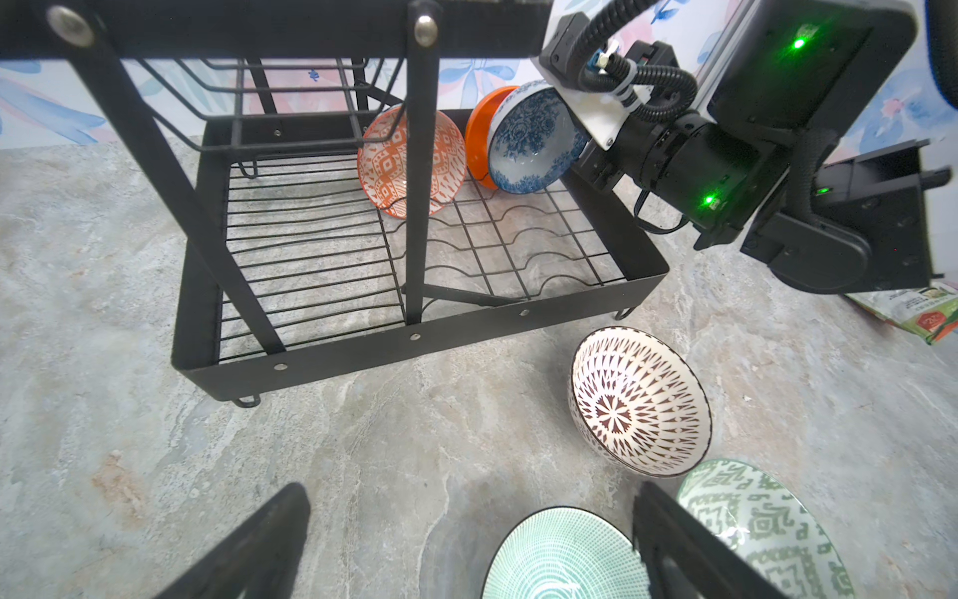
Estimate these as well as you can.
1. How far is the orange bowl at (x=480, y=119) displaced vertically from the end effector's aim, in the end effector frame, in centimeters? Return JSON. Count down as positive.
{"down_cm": -9.5}
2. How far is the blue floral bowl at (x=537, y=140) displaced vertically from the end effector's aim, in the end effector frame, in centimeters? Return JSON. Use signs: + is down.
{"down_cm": -7.5}
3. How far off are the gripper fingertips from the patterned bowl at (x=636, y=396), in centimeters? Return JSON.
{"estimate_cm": 26.5}
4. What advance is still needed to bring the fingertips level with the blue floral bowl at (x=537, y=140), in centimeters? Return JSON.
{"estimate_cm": 36.9}
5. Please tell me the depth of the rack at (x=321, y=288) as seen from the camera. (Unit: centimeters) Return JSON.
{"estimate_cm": 33.8}
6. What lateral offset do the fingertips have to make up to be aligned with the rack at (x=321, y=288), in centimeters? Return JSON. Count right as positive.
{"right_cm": -14.7}
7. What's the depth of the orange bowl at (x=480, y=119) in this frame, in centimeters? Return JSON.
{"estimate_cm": 38.9}
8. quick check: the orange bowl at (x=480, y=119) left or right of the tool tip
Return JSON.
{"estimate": "right"}
